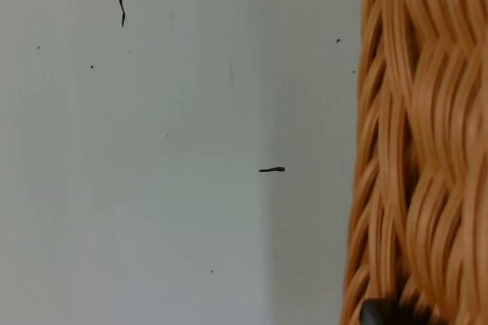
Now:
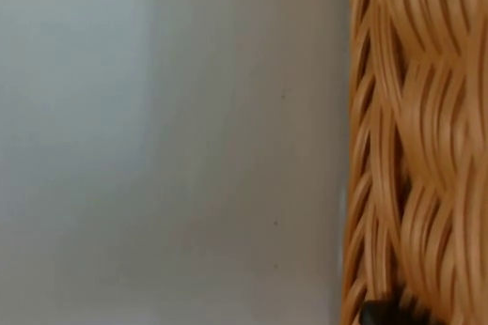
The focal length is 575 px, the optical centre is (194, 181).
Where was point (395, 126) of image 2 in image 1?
moved
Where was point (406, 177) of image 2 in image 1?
moved
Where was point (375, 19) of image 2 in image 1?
moved
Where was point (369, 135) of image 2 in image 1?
moved
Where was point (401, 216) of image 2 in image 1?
moved
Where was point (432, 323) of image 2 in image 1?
on the gripper
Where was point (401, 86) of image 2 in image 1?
moved
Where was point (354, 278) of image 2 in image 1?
moved
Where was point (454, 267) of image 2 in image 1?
moved
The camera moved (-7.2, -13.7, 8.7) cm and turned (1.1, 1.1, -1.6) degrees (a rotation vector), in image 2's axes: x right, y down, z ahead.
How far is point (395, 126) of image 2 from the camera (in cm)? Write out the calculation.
Match in image 1: it moved, so can't triangulate
Estimated depth ≈ 11.6 cm
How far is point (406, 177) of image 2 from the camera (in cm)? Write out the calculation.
Match in image 1: it moved, so can't triangulate
Estimated depth ≈ 11.6 cm
